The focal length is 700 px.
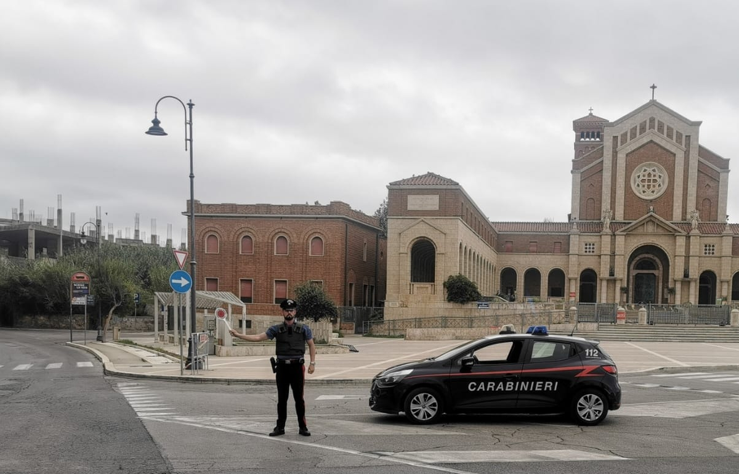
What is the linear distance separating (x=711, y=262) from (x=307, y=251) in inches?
1585

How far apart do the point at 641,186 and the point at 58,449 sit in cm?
7014

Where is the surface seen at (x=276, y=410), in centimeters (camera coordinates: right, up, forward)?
(-163, -303, 1221)

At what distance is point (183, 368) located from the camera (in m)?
20.6

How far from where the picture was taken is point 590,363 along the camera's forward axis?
11.0 m

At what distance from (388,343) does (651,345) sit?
44.5 feet

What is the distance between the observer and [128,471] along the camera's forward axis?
24.4 feet

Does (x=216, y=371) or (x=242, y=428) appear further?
(x=216, y=371)

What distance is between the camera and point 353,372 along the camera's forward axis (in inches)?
774

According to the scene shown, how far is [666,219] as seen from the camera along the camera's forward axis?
69875mm

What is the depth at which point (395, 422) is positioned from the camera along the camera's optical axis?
10.9m

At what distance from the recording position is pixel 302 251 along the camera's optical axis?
52406 millimetres

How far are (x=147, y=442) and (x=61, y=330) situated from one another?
188 ft

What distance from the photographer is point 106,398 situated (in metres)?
14.0

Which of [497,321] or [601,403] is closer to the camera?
[601,403]

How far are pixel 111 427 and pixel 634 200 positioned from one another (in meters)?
68.3

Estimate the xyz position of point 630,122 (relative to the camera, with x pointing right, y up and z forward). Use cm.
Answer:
(2645, 1153, 7081)

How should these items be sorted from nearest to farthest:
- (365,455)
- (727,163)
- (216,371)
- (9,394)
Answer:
(365,455), (9,394), (216,371), (727,163)

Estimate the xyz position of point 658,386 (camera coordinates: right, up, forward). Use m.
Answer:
(7.15, -3.70, 17.31)

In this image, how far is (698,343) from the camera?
122 ft

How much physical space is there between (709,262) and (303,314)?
43.4 meters

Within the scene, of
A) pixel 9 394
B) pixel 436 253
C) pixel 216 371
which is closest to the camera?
pixel 9 394

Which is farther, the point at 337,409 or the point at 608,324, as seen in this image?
the point at 608,324
